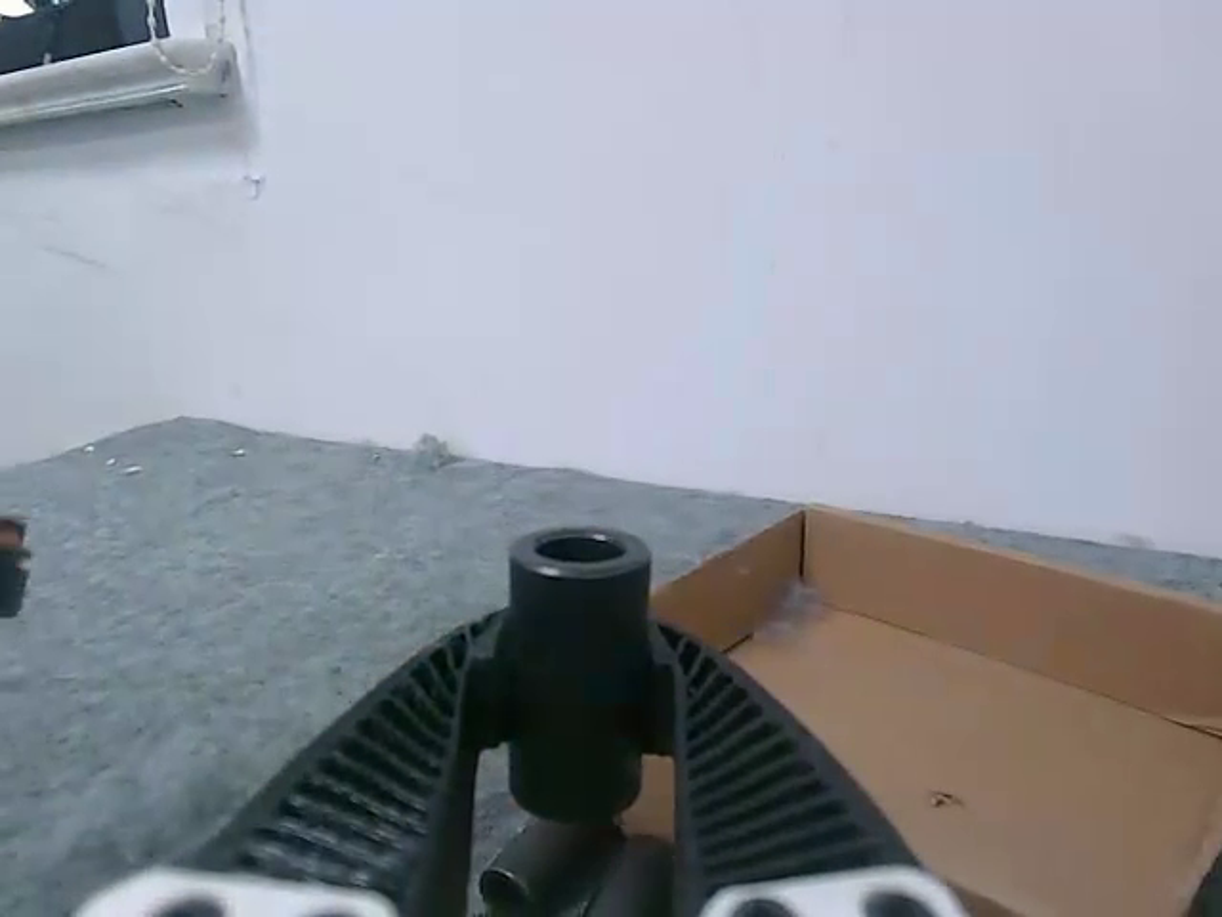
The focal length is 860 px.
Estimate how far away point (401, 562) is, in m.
0.431
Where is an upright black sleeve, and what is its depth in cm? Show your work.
Pixel: (577, 608)
Opposite edges: (574, 528), (574, 822)
Apparent size = 822 − 528 = 294 px
Physical size ≈ 4.0 cm
Depth = focal length × physical size / apparent size = 860 × 4.0 / 294 = 11.7 cm
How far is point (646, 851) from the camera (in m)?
0.211
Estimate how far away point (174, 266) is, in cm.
67.8
